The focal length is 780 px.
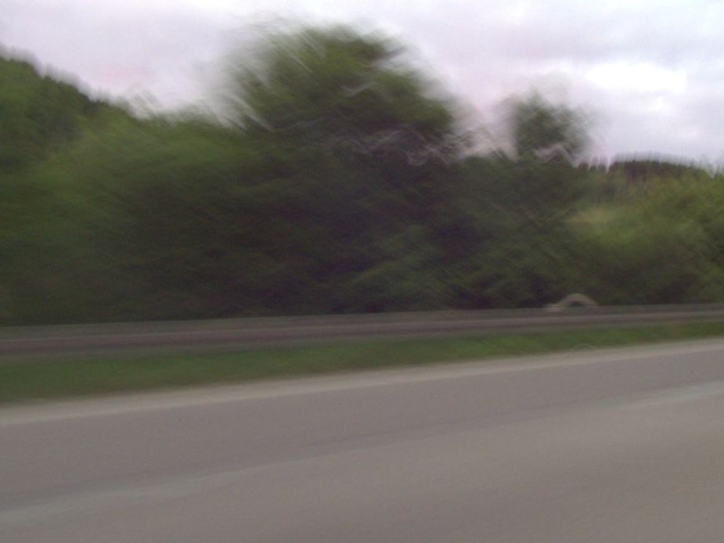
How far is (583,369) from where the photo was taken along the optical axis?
12.2 metres

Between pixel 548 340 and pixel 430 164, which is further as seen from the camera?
pixel 430 164

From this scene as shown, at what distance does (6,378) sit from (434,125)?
38.8 feet

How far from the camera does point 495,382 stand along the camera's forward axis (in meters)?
10.6

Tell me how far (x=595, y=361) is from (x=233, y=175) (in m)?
7.96

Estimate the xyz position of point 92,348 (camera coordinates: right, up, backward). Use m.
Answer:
(-3.41, -0.95, -9.93)

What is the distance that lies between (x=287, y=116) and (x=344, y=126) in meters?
2.18

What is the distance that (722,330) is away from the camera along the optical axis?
1971 cm

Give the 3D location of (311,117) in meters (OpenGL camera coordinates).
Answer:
(-1.10, 3.30, -17.34)

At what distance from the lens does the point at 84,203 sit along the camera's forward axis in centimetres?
1573

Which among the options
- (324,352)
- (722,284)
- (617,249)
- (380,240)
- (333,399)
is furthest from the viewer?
(722,284)

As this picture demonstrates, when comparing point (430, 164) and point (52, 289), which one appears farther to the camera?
point (430, 164)

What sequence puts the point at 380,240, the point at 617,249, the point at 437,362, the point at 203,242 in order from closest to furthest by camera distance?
1. the point at 437,362
2. the point at 203,242
3. the point at 380,240
4. the point at 617,249

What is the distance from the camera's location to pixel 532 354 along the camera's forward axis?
14.5 m

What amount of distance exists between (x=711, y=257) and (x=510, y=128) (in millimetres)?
11779

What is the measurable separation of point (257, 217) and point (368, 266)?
134 inches

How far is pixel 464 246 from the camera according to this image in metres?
20.2

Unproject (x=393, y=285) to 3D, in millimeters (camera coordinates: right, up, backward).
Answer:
(742, -307, -17895)

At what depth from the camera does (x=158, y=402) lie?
8977 mm

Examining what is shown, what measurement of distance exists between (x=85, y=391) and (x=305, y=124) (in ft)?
29.0

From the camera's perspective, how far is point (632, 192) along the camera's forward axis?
31609mm

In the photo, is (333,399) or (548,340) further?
(548,340)

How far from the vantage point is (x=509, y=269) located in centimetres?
2056
